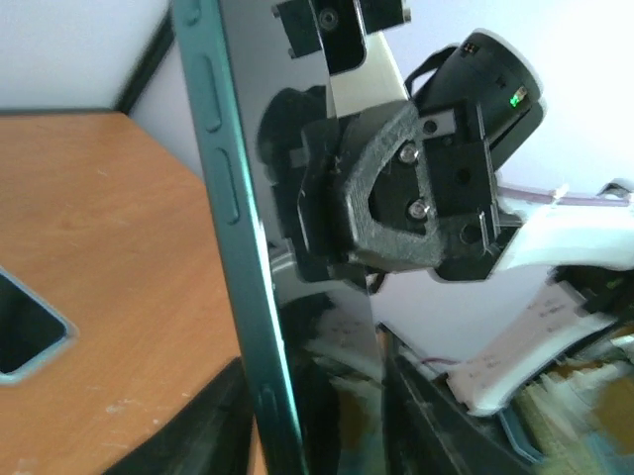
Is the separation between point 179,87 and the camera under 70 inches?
yep
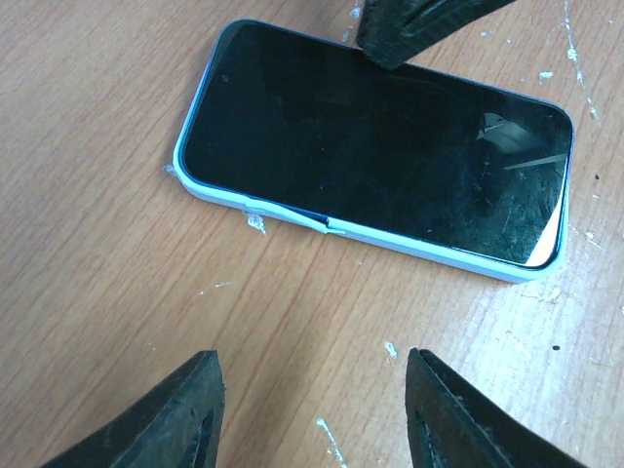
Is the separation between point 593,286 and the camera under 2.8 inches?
nope
